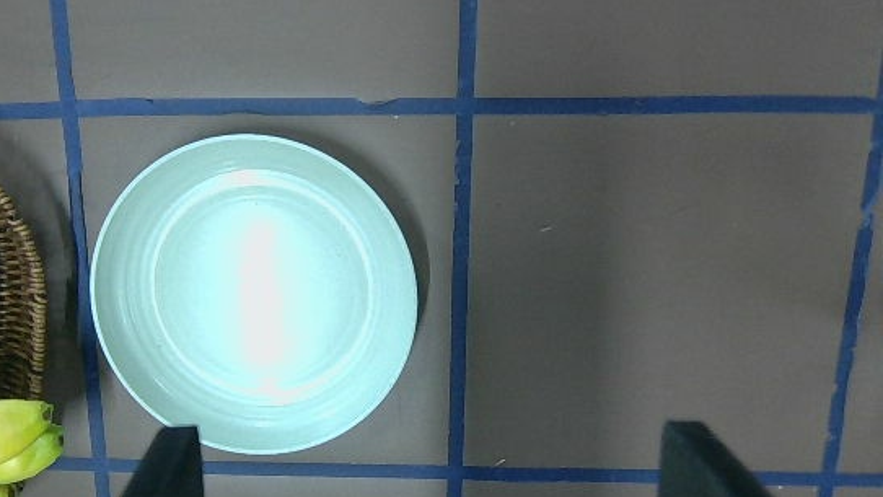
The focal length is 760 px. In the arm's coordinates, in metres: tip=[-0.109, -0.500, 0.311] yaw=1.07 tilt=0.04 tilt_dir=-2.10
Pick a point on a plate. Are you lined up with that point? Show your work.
Plate: at (254, 274)
Where the gripper would land: (423, 214)
Offset right in the image ≈ -0.103 m
Offset up in the image ≈ -0.036 m
Image right, in the arm's axes = (cos(yaw), sin(yaw)) = (cos(1.07), sin(1.07)) = (0.480, 0.877)
Image up, in the arm's axes = (-sin(yaw), cos(yaw)) = (-0.877, 0.480)
Move = offset right * image right + offset up * image up = -0.103 * (0.480, 0.877) + (-0.036) * (-0.877, 0.480) = (-0.018, -0.108) m
Goal = tip + move = (-0.109, -0.500) + (-0.018, -0.108) = (-0.127, -0.608) m
Distance to move = sqrt((-0.018)^2 + (-0.108)^2) = 0.109 m
Lined up (within 0.02 m)? 0.109 >= 0.02, so no
